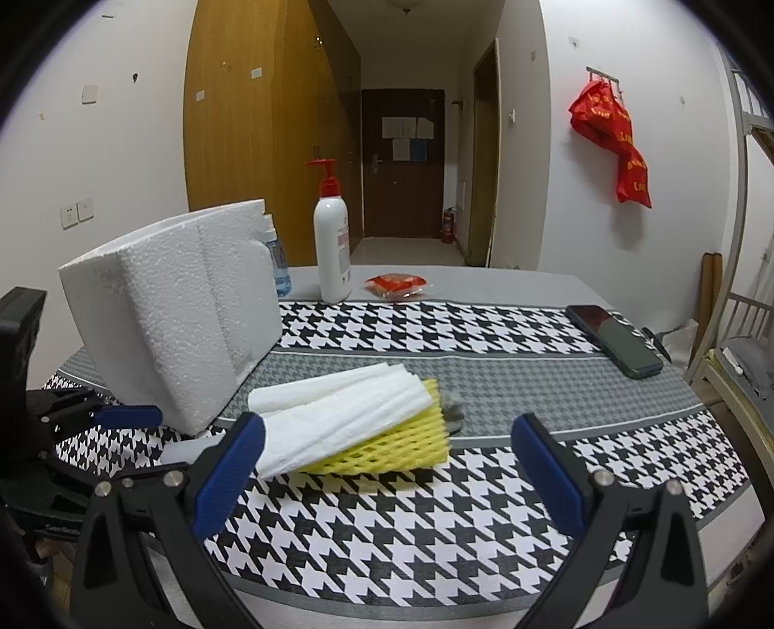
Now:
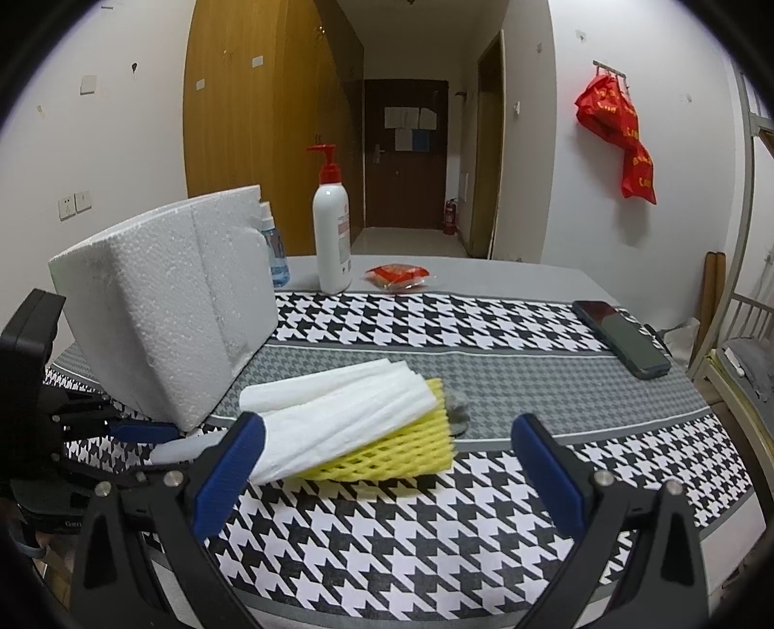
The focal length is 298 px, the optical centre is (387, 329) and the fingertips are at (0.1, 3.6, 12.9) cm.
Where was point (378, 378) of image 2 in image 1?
[378, 379]
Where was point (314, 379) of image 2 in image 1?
[317, 381]
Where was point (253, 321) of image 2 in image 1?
[257, 329]
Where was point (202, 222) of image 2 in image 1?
[208, 235]
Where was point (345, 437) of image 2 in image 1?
[348, 432]
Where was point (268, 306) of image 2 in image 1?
[272, 315]
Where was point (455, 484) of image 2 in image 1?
[452, 478]
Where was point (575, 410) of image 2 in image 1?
[567, 409]
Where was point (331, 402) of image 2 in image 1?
[333, 402]
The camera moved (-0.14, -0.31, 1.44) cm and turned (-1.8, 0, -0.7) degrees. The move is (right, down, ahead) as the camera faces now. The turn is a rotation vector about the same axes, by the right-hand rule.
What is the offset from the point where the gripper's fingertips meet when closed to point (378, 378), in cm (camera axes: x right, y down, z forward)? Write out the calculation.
Same point in image 1: (378, 379)
Lens distortion: small
With the camera's turn undone = (378, 379) rotated by (1.8, 0, 0.7) degrees = (377, 369)
Shift in y = 369 - 378 = -9 px, too small to triangulate
Estimated depth ≈ 17.7 cm
Right of the camera = (x - centre x) * depth / focal length = (378 - 387) * 17.7 / 298 = -0.5 cm
Down from the camera = (y - centre y) * depth / focal length = (378 - 329) * 17.7 / 298 = 2.9 cm
From the fingertips = (right, down, depth) - fingertips = (-0.5, 2.9, 17.7) - (0.1, 3.6, 12.9) = (-0.6, -0.7, 4.8) cm
Between the fingers? no
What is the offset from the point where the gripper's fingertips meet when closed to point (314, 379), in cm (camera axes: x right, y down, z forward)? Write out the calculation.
Same point in image 1: (317, 381)
Lens distortion: small
With the camera's turn undone = (317, 381) rotated by (1.8, 0, 0.7) degrees = (317, 371)
Shift in y = 371 - 379 = -8 px, too small to triangulate
Estimated depth ≈ 19.1 cm
Right of the camera ≈ -4.8 cm
Down from the camera ≈ 3.3 cm
From the fingertips = (right, down, depth) - fingertips = (-4.8, 3.3, 19.1) - (0.1, 3.6, 12.9) = (-4.9, -0.3, 6.2) cm
Between the fingers? no
